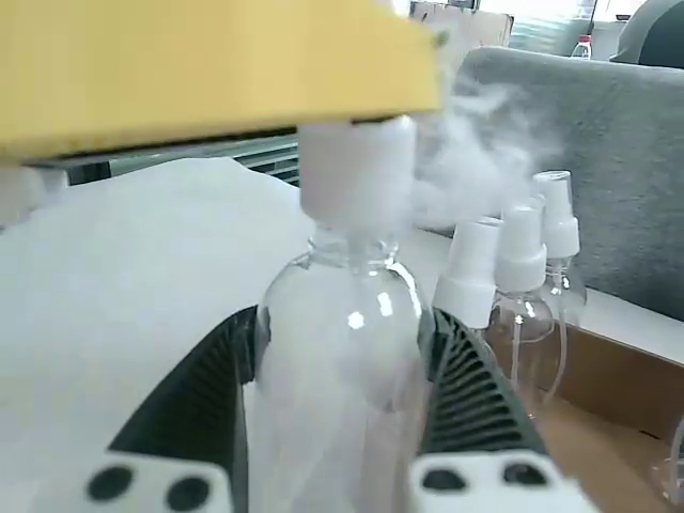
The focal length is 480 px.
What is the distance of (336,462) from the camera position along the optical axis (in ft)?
0.407

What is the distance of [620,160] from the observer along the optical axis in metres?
0.440

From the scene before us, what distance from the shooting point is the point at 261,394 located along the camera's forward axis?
0.123 metres

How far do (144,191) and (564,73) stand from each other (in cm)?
48.5

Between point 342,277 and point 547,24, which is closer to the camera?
point 342,277

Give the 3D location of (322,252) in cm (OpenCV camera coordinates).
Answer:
(-0.6, -0.1, 11.5)

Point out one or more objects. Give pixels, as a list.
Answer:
- clear bottle [333, 310]
- white haze [470, 160]

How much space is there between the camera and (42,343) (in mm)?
327

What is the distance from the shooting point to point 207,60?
66 millimetres

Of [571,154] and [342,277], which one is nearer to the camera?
[342,277]

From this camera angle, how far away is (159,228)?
50.5 cm

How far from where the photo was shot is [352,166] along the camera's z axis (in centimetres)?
9.5

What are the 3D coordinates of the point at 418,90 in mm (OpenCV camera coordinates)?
(13, -31, 89)

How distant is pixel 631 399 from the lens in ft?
0.946

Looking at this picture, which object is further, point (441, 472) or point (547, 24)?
point (547, 24)

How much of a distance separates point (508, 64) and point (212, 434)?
492 mm

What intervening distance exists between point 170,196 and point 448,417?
56.3cm
